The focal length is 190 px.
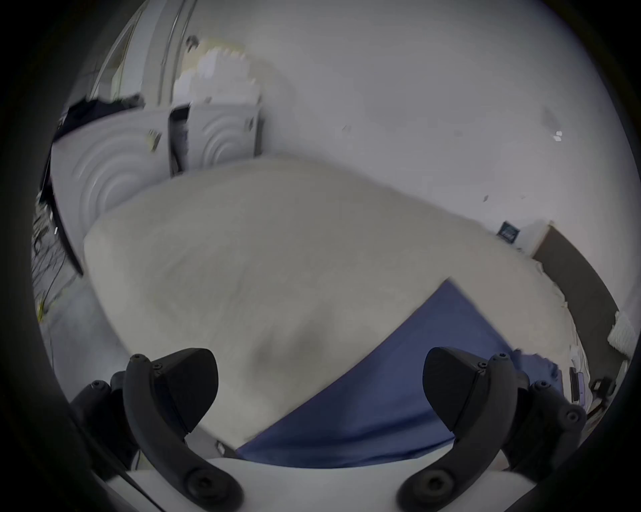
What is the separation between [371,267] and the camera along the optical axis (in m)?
0.416

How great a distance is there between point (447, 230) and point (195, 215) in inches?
37.45

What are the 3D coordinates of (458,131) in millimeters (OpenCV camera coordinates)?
(790, -724, 735)

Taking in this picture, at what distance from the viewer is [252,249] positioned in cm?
38.4

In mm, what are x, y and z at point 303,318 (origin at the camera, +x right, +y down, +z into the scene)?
(-27, 98, 288)

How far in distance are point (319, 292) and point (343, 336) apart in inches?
3.59

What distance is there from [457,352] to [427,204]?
4.012 feet

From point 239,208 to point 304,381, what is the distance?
0.466 meters

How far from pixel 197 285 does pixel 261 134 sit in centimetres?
135.8

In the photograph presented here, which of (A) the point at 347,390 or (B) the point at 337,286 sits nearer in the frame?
(A) the point at 347,390

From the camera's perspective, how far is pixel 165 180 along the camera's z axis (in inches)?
24.66

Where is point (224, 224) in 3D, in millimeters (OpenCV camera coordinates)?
(-242, -81, 431)

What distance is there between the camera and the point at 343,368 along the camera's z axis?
0.237 m

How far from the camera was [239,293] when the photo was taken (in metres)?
0.296

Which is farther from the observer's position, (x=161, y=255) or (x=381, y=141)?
(x=381, y=141)

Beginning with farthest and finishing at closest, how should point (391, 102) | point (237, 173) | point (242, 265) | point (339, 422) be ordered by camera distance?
1. point (391, 102)
2. point (237, 173)
3. point (242, 265)
4. point (339, 422)

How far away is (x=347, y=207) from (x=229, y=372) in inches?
23.18

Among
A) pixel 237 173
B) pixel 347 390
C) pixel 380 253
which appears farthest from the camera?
pixel 237 173

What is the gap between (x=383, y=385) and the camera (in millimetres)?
224

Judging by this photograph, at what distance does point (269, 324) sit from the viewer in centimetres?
26.7

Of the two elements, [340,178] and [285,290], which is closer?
[285,290]

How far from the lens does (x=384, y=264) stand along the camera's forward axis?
1.415 feet

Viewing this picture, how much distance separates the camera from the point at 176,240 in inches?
13.80
